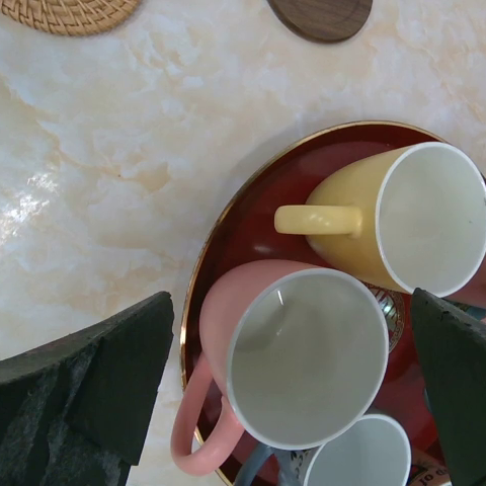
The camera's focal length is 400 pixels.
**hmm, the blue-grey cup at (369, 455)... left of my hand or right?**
The side of the gripper that the blue-grey cup at (369, 455) is on is the right.

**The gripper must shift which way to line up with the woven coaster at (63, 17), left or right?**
In the photo, the woven coaster at (63, 17) is found to the left of the gripper.

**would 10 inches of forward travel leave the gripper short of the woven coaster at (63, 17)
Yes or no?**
no

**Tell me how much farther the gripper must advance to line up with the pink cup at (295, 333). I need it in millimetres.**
To be level with the pink cup at (295, 333), the gripper must still advance 42 millimetres.

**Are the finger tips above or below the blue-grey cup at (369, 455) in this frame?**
The finger tips appear above the blue-grey cup at (369, 455) in the frame.

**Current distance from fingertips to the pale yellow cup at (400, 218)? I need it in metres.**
The pale yellow cup at (400, 218) sits 0.140 metres from the gripper's fingertips.

